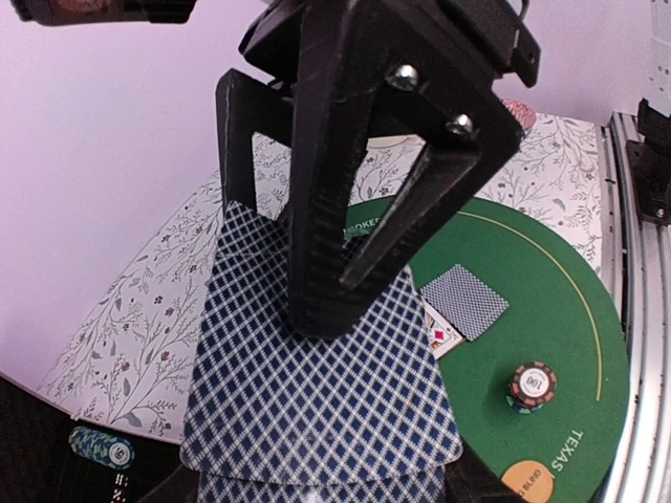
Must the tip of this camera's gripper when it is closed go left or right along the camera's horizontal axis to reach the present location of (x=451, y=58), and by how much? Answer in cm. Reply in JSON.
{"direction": "right", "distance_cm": 2.5}

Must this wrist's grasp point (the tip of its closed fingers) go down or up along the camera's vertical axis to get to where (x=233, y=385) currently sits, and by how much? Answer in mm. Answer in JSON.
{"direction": "up", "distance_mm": 21}

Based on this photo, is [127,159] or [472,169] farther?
[127,159]

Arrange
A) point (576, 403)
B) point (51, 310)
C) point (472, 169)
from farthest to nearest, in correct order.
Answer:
point (51, 310) > point (576, 403) > point (472, 169)

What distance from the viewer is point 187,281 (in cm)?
51.3

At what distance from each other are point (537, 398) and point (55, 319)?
2.217ft

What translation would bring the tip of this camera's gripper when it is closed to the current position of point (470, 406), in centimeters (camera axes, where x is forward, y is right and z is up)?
(20.1, 12.8, -9.7)

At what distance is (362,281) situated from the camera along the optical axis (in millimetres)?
86

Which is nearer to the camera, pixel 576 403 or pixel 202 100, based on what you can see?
pixel 576 403

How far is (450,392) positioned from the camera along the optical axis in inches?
12.21

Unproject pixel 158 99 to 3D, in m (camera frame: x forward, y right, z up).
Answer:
(0.560, -0.316, 0.270)

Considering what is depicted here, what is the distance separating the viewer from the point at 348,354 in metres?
0.086

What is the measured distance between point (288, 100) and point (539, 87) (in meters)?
0.667

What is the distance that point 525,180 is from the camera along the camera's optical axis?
1.540ft

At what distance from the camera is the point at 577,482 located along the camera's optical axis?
0.213 metres

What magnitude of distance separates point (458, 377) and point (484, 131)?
29.5 cm

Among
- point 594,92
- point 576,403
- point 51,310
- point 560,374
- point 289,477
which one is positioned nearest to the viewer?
point 289,477

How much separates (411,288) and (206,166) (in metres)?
0.679

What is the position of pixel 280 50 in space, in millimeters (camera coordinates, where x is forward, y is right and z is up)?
(101, -17, 62)

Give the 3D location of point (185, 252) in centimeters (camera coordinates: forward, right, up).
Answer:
(56.1, -24.6, -0.8)

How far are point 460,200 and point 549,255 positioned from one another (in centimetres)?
36.4

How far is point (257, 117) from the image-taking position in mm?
121

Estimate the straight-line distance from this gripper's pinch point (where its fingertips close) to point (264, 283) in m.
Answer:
0.046

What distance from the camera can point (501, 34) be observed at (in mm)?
73

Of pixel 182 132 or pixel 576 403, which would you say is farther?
pixel 182 132

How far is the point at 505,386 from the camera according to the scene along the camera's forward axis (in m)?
0.297

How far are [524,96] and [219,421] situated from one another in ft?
2.475
